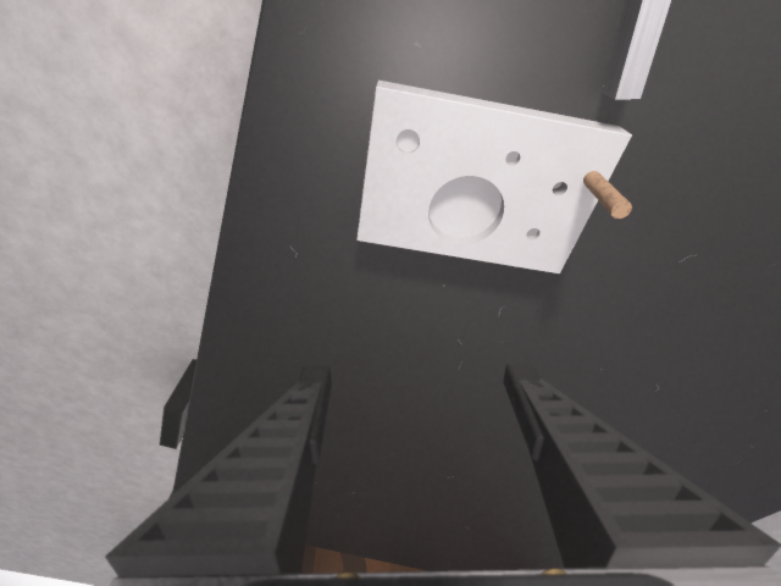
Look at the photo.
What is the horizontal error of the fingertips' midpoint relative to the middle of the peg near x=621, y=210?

around 10.7 cm

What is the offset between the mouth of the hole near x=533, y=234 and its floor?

around 0.5 cm

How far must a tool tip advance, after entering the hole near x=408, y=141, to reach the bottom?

around 0.4 cm

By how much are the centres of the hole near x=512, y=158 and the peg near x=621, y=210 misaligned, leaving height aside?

around 5.1 cm

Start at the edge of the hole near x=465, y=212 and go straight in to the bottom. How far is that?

around 1.0 cm

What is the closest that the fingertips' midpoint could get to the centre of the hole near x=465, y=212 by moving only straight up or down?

around 3.6 cm

